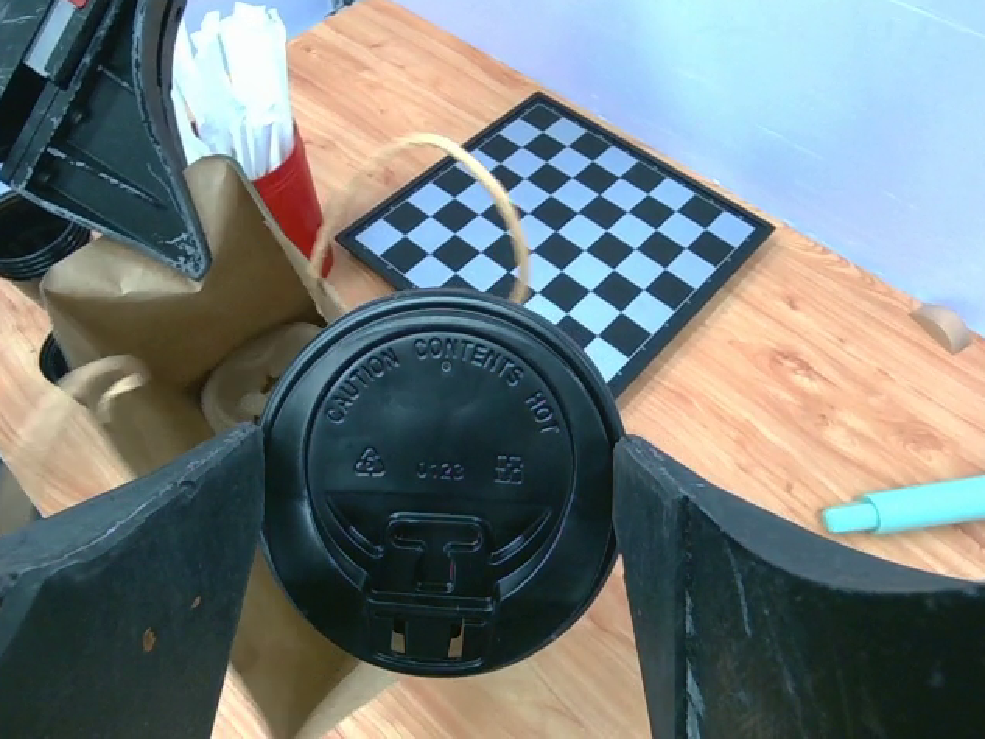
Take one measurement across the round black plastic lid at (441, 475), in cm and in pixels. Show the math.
Actual span ≈ 8.1 cm
Edge pixels: (441, 291), (441, 674)
Span in the image = 674 − 291 = 383 px
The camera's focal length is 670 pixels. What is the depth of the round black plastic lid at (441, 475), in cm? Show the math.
Depth = focal length × actual span ÷ span in the image = 670 × 8.1 ÷ 383 = 14.2 cm
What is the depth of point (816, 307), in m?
0.644
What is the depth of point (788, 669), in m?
0.065
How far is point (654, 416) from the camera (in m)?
0.586
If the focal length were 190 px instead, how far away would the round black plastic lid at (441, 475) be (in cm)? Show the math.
Depth = focal length × actual span ÷ span in the image = 190 × 8.1 ÷ 383 = 4.0 cm
